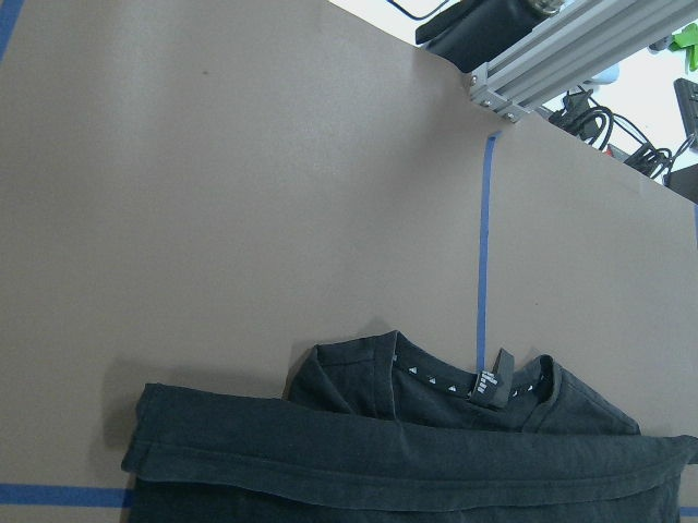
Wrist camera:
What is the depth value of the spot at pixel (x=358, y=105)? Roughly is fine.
17 in
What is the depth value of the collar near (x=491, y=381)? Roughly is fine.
17 in
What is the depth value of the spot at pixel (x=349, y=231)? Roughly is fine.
16 in
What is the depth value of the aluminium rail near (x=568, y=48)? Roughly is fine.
17 in
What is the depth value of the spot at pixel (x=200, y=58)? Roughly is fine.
14 in
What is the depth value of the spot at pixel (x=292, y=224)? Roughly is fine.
15 in
